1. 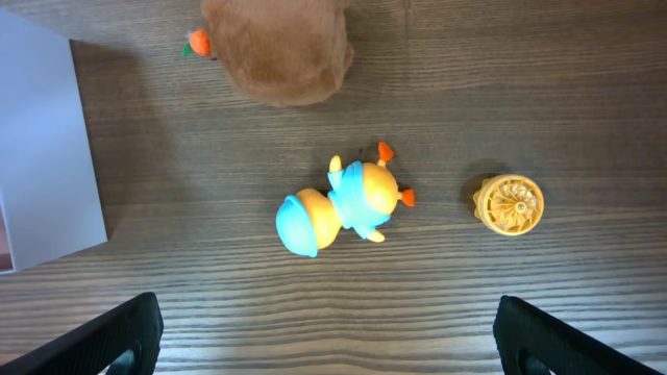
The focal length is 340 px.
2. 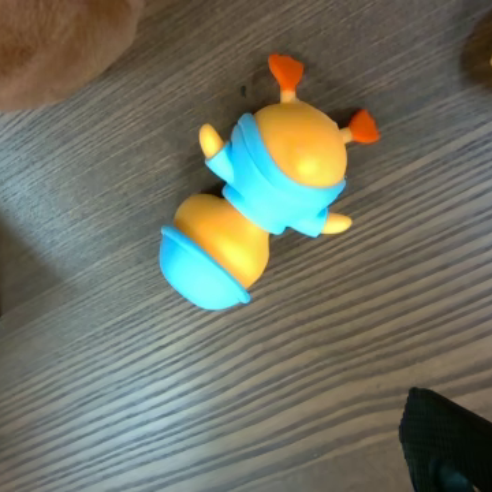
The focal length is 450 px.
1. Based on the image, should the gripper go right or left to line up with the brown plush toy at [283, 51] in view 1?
left
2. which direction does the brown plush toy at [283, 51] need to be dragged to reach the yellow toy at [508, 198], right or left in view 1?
right
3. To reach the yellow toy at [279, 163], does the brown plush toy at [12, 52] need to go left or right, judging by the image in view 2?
right
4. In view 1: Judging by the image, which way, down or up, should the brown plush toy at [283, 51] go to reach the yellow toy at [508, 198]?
down
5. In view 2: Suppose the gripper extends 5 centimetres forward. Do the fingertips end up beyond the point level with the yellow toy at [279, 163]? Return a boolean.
False
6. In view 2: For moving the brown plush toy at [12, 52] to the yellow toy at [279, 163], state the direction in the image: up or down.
down
